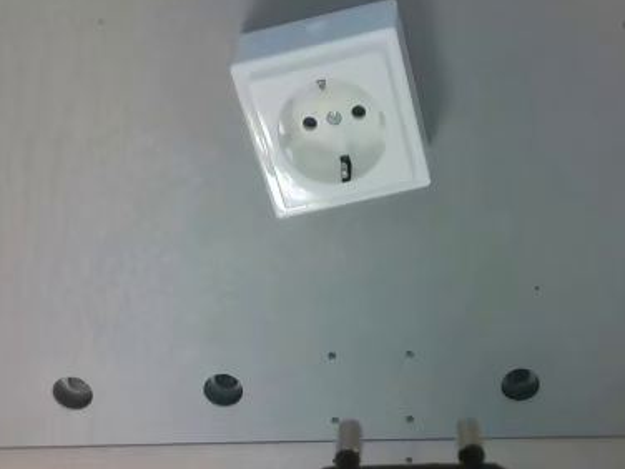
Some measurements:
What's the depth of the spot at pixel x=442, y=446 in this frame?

About 48.4 centimeters.

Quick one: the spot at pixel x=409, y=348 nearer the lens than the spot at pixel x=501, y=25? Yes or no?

No.

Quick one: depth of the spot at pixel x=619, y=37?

About 40.1 centimeters.

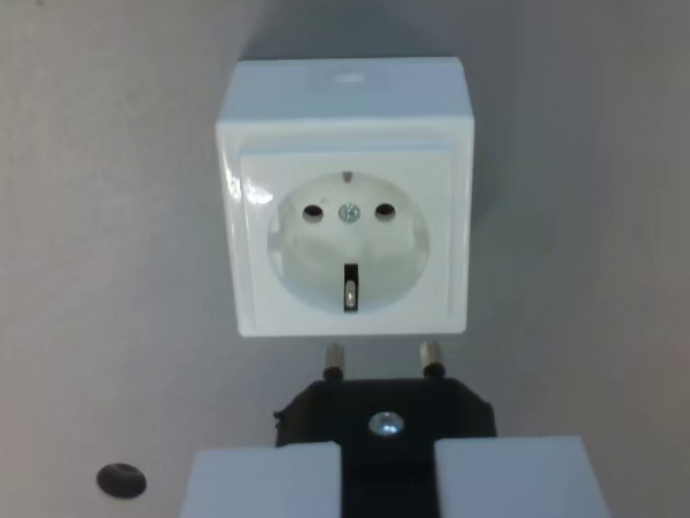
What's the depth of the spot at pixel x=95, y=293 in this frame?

About 27.2 centimeters.

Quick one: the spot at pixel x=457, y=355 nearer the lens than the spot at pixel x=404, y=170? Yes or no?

No.

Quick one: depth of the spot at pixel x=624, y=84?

About 23.3 centimeters.

